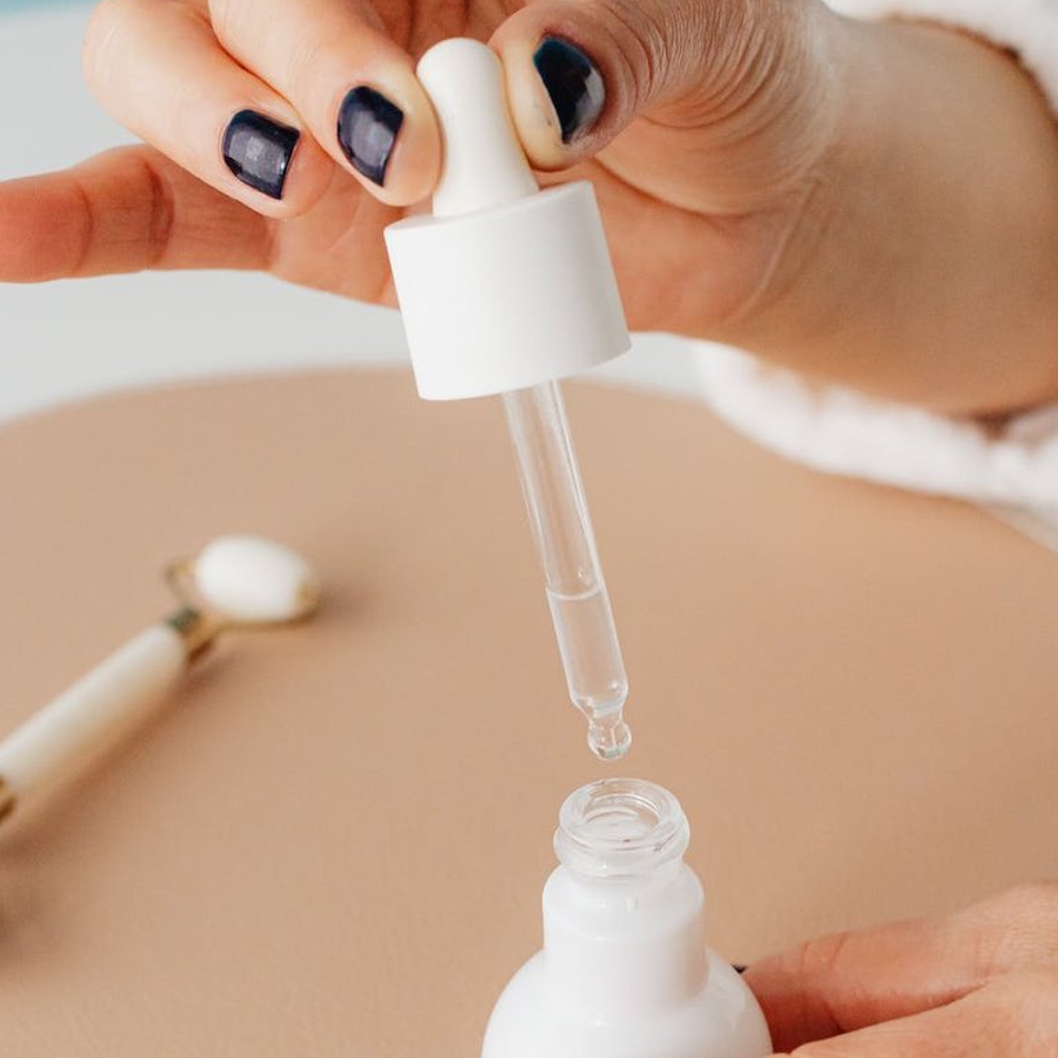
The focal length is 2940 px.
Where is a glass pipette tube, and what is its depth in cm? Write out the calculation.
Location: (573, 566)
Endpoints: (533, 385), (613, 760)
Size in pixels = √((613 - 533)² + (760 - 385)²) = 383 px
Real size ≈ 5.0 cm
Distance = focal length × real size / size in pixels = 2940 × 5.0 / 383 = 38.4 cm
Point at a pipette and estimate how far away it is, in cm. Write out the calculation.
Location: (517, 344)
Endpoints: (451, 39), (610, 760)
Size in pixels = √((610 - 451)² + (760 - 39)²) = 738 px
Real size ≈ 8.7 cm
Distance = focal length × real size / size in pixels = 2940 × 8.7 / 738 = 34.7 cm
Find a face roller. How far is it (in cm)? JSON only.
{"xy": [33, 759], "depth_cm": 44.7}
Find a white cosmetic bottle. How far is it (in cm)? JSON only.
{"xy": [603, 1003], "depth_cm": 36.1}
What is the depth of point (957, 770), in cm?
45.6
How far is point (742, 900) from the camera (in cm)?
43.1
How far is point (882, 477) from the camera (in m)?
0.53
